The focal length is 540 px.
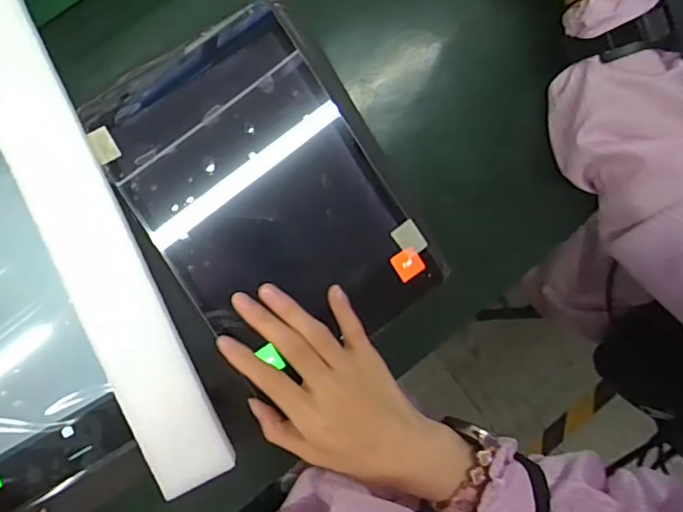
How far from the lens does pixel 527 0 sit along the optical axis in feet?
1.504

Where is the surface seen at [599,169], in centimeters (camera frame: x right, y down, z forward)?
(20.1, -7.1, 45.6)

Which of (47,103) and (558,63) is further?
(558,63)

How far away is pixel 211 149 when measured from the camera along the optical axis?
15.05 inches

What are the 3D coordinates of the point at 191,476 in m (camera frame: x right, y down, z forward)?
(-0.102, 0.147, 0.367)

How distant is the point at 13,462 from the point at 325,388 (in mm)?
220

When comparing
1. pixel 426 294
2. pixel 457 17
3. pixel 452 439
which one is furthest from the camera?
pixel 457 17

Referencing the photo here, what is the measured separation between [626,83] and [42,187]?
16.54 inches

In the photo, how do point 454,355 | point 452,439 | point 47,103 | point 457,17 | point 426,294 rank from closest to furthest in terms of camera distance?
1. point 47,103
2. point 452,439
3. point 426,294
4. point 457,17
5. point 454,355

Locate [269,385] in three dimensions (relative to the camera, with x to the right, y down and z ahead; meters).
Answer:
(-0.047, 0.082, 0.350)

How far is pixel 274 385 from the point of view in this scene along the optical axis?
351 millimetres

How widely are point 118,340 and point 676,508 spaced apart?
384 millimetres

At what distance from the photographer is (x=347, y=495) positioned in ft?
1.166

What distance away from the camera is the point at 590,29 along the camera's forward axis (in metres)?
0.422

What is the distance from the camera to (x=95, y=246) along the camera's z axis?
1.144 feet

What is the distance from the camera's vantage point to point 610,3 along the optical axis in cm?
41.1

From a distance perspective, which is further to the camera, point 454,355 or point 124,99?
point 454,355

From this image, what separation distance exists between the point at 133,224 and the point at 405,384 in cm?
109.7

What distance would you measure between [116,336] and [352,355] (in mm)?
157

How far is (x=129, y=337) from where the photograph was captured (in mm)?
354

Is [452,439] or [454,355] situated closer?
[452,439]

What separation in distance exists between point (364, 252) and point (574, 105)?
0.665 ft

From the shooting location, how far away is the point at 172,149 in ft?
1.233
